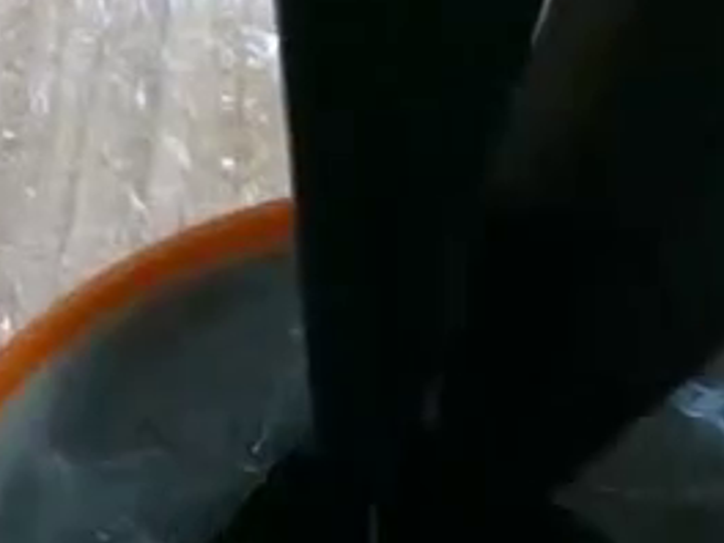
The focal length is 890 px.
camera depth of pixel [127, 130]	0.11 meters
pixel [78, 196] distance from lens	0.11 meters
Distance (pixel [223, 335], pixel [138, 122])	0.03 meters
pixel [259, 179] depth	0.11 meters
depth at pixel [138, 12]	0.11 meters
depth of pixel [138, 122]	0.11 meters
pixel [223, 335] depth from viewpoint	0.11 meters
